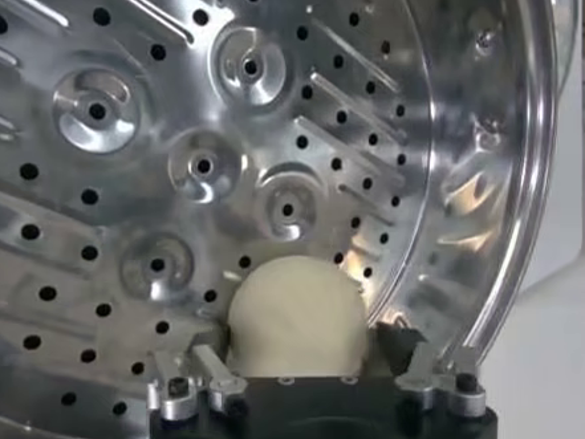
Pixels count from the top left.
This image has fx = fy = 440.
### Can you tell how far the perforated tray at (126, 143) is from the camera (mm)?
~192 millimeters

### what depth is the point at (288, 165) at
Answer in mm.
~231 millimeters

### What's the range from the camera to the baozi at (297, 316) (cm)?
~22.9 centimeters

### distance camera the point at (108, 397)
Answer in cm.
~23.5 centimeters

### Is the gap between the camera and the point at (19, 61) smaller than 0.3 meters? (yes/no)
yes

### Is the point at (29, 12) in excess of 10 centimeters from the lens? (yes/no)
yes

